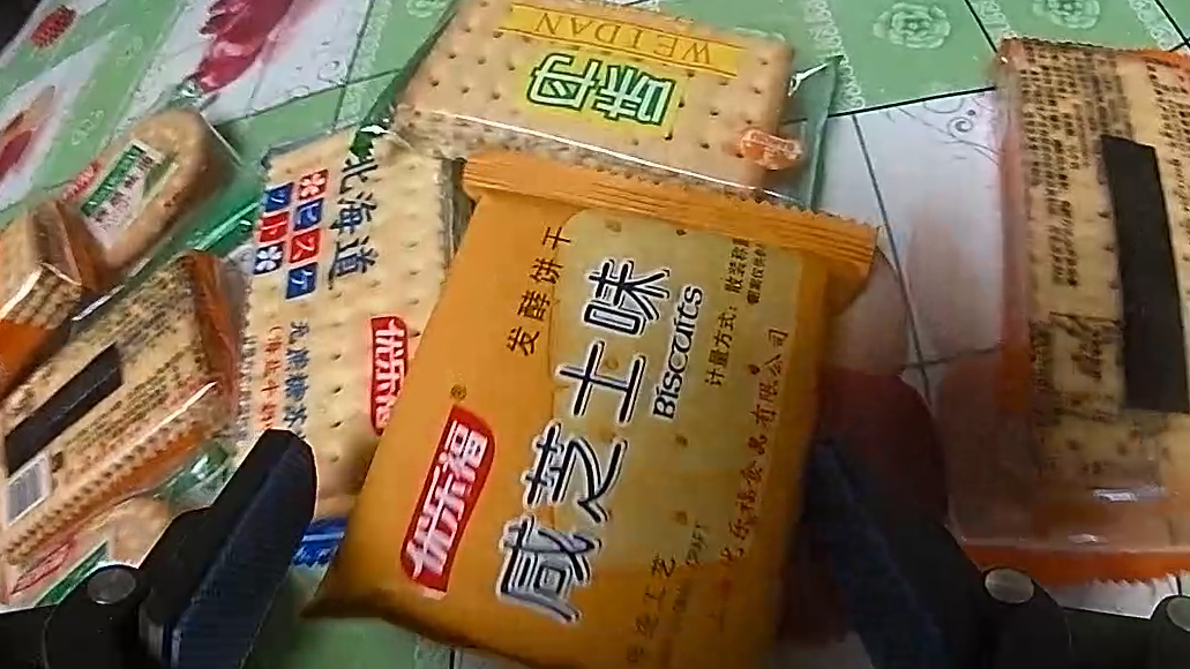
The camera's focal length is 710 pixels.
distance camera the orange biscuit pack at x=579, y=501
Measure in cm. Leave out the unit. 10.2
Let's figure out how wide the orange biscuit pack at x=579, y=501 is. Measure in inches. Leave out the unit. 2.6
